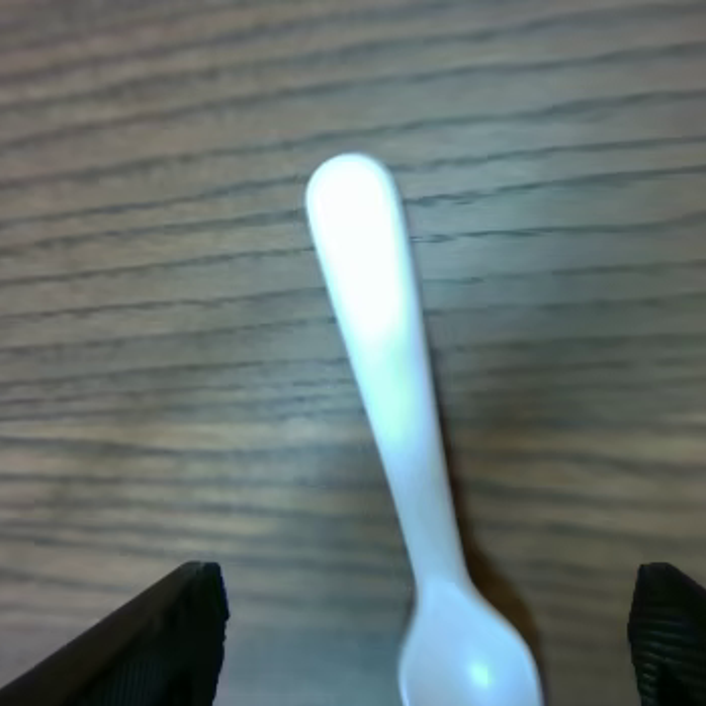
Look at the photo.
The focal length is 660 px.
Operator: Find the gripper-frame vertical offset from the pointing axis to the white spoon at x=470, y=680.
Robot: You'd move 6.3 centimetres down.
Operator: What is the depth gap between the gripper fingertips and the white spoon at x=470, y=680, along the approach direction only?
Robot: Roughly 3.9 centimetres ahead of the tips.
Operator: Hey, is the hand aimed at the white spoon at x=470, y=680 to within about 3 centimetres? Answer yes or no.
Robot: No.
